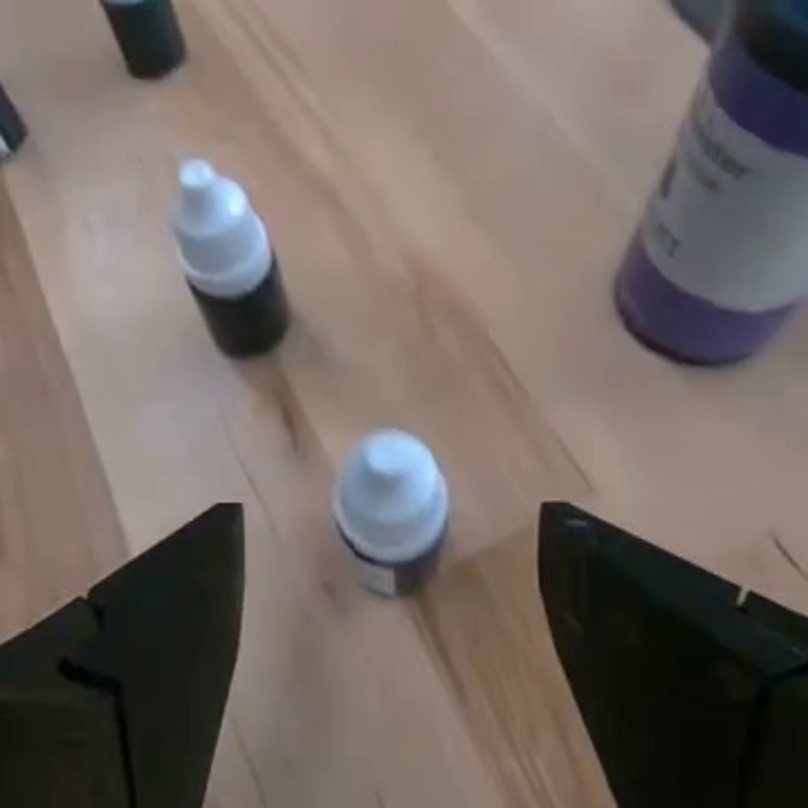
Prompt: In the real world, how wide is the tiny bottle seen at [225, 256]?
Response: 0.016 meters

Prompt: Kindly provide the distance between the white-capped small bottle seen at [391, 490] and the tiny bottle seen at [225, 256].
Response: 0.057 meters

